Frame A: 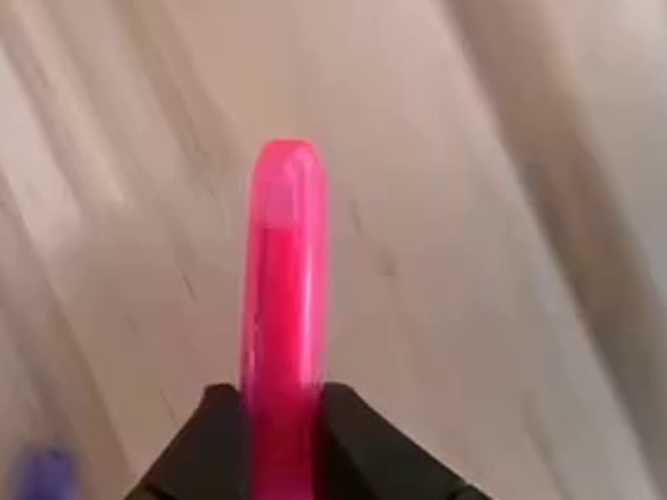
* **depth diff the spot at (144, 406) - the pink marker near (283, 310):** 0.03 meters
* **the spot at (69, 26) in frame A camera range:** 0.13 meters
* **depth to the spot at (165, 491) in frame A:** 0.07 meters
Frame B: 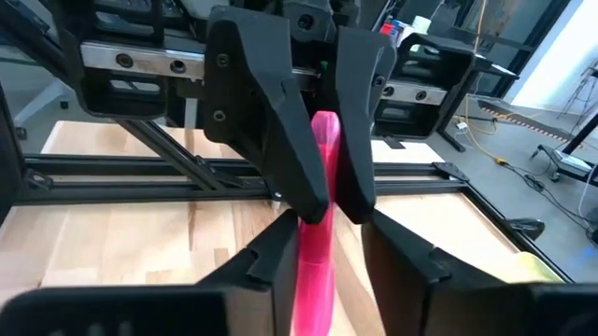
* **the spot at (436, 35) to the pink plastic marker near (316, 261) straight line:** 2.77 meters
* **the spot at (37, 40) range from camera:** 0.25 meters
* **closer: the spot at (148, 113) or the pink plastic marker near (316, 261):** The pink plastic marker near (316, 261)
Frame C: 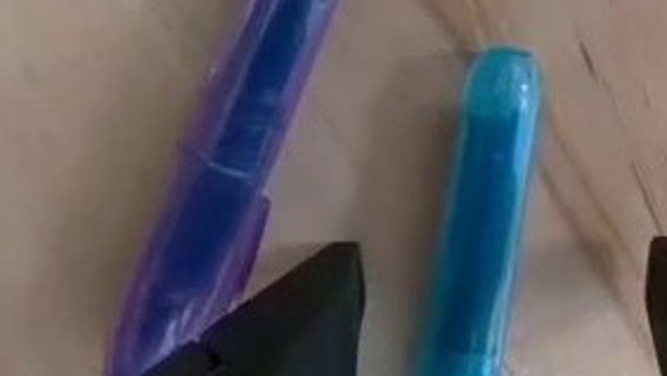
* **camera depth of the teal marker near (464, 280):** 0.11 meters
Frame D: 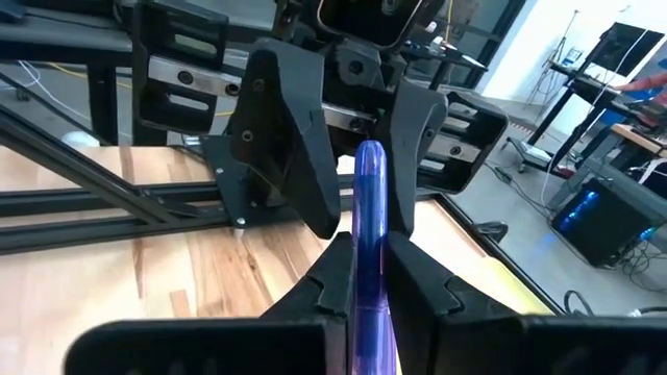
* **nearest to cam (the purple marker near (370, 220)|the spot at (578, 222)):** The purple marker near (370, 220)
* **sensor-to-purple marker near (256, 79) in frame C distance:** 0.10 meters
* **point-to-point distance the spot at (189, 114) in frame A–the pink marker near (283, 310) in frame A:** 0.06 meters
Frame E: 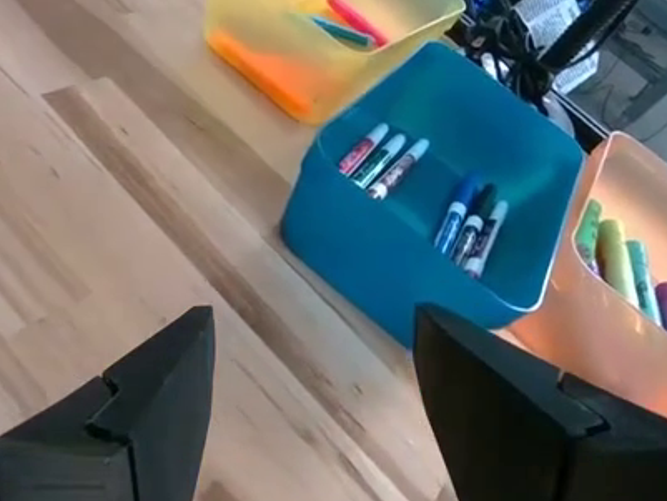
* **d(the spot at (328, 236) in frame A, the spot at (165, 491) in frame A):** 0.08 meters
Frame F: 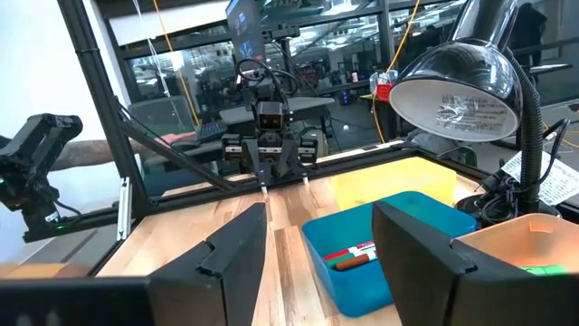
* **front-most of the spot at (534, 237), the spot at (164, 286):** The spot at (164, 286)
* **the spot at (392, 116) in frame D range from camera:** 0.14 meters
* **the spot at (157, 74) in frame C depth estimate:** 0.11 meters
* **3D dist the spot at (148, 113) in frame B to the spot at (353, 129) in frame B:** 0.10 meters
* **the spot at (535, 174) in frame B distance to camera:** 2.90 meters
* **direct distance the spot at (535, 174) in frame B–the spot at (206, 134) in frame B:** 3.59 meters
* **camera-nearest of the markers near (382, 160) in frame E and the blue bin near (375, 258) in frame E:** The blue bin
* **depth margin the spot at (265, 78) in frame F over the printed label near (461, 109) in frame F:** 0.28 meters
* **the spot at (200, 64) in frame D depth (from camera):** 0.15 meters
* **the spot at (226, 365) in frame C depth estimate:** 0.07 meters
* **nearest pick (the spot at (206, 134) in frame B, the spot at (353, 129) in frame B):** The spot at (353, 129) in frame B
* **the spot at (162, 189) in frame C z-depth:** 0.11 meters
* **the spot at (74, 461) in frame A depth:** 0.13 meters
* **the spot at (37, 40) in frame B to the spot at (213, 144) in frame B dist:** 0.29 meters
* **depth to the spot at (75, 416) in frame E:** 0.06 meters
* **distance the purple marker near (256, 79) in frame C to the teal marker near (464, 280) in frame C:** 0.04 meters
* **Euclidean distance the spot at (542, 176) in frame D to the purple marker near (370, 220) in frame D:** 3.93 meters
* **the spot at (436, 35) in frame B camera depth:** 2.41 meters
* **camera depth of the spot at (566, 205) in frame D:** 2.64 meters
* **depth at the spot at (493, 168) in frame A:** 0.15 meters
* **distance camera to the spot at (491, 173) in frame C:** 0.10 meters
